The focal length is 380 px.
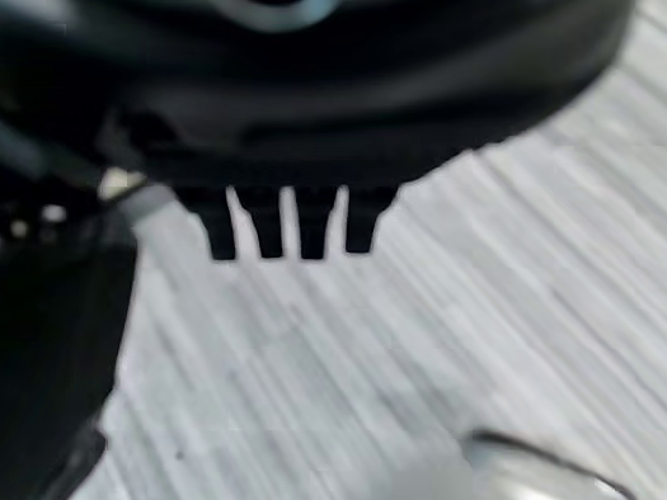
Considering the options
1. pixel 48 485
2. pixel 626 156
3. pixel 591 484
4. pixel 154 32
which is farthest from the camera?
pixel 626 156

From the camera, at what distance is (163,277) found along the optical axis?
0.806 m

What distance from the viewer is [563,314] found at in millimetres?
669

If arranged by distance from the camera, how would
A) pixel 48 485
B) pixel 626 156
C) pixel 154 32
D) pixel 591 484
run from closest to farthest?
pixel 154 32, pixel 48 485, pixel 591 484, pixel 626 156

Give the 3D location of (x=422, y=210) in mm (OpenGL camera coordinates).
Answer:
(176, 79, -779)

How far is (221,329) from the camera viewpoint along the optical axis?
75.5cm

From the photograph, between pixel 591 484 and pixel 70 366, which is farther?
pixel 591 484

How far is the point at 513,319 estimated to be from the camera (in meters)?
0.677

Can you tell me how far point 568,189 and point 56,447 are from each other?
856 millimetres

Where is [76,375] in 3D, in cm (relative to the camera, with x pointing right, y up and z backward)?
(-4.5, -2.2, -6.4)

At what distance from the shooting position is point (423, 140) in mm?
65

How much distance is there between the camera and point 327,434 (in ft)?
2.135

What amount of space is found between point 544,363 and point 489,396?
104 millimetres

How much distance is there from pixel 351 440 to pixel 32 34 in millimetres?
692

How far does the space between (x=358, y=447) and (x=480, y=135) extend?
66.3cm

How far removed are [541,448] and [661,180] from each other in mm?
531

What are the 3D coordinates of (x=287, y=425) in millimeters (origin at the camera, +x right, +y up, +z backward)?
(-82, -313, -670)

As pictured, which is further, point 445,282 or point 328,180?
point 445,282

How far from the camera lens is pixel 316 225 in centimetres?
11.6

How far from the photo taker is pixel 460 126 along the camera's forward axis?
0.064m

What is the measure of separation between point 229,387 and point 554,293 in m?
0.608

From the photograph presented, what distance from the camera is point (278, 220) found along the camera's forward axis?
0.118 metres

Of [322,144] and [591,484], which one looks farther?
[591,484]
